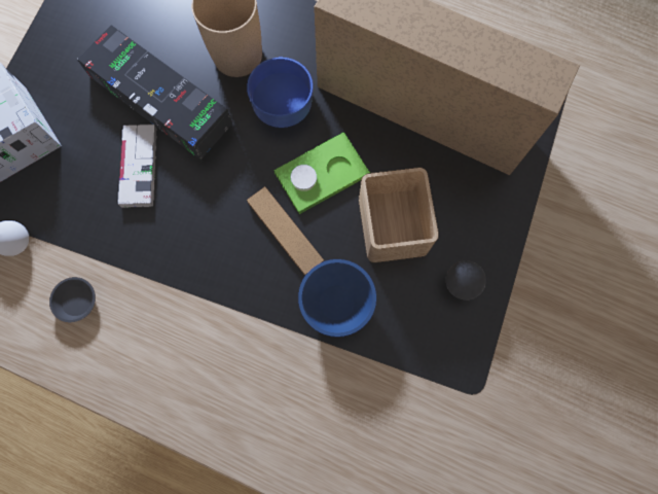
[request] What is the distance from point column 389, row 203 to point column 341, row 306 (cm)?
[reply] 13
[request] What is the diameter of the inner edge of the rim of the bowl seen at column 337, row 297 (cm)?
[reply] 7
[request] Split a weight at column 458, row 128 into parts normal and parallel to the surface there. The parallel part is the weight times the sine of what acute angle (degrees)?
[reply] 90
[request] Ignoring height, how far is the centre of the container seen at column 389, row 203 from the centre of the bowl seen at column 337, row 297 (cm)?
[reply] 11
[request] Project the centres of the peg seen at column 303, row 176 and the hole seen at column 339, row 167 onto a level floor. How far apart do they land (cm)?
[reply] 4
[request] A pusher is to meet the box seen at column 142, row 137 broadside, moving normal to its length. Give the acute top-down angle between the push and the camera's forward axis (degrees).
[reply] 88
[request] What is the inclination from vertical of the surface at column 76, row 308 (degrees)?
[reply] 90
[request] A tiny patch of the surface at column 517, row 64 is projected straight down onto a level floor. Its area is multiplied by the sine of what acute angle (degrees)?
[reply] 90
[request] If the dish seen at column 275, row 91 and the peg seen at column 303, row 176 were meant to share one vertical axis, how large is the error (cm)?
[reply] 11
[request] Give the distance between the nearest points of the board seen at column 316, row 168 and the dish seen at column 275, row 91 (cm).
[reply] 4
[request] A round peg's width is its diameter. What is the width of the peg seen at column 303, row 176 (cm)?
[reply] 3
